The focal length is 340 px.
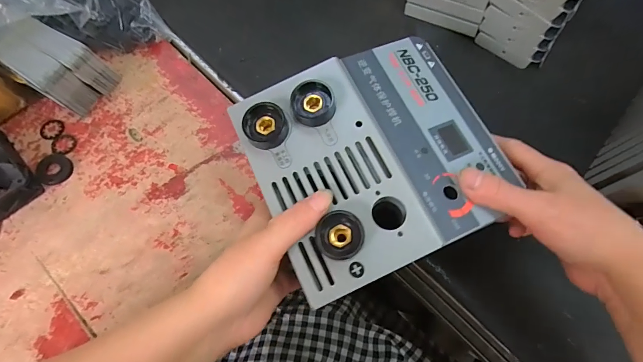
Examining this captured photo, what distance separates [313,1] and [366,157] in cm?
33.1

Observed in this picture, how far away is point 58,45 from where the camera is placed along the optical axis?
317 mm

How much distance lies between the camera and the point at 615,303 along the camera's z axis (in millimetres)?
201

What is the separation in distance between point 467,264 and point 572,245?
10.0cm

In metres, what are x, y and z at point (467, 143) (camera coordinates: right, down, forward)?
(0.104, -0.027, 0.246)

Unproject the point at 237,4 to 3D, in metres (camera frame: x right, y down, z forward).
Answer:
(-0.105, -0.219, 0.429)

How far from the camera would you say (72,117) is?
1.186 feet

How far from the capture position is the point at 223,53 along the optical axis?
384 millimetres

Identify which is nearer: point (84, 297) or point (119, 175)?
point (84, 297)

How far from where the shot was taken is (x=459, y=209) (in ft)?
0.744

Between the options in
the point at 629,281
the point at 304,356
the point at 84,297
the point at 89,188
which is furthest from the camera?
the point at 304,356

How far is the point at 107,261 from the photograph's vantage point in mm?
310

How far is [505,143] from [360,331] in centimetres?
27.3

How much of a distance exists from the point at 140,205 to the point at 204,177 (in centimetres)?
6.4

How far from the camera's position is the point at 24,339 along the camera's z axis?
284mm

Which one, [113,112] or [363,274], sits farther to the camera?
[113,112]

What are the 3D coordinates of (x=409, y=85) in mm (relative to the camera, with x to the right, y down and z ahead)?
(67, -72, 260)

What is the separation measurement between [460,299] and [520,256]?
61mm

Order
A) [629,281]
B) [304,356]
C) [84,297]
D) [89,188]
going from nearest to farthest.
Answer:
[629,281]
[84,297]
[89,188]
[304,356]

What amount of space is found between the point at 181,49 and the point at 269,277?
0.306m

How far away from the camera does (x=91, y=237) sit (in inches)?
12.45

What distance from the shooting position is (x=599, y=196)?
21.0 centimetres

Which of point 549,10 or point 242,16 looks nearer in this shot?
point 549,10
